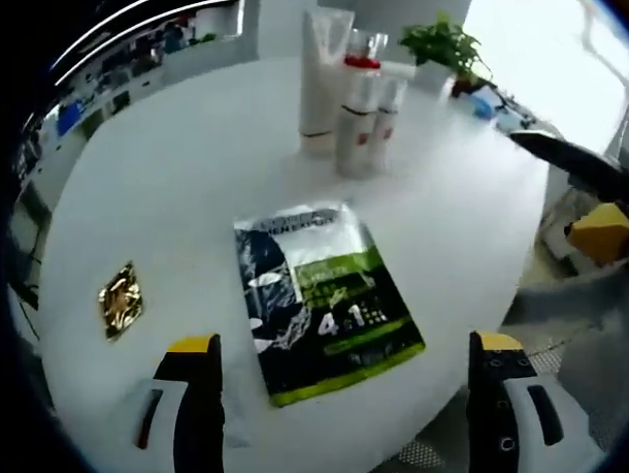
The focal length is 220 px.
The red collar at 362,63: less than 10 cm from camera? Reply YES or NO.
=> NO
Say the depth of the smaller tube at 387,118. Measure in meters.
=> 0.198 m
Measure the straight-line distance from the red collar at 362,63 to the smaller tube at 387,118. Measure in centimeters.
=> 7.3 cm
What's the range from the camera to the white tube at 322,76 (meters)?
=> 0.181 m
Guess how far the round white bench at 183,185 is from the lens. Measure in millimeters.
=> 231 mm
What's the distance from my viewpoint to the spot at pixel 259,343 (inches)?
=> 5.5 in
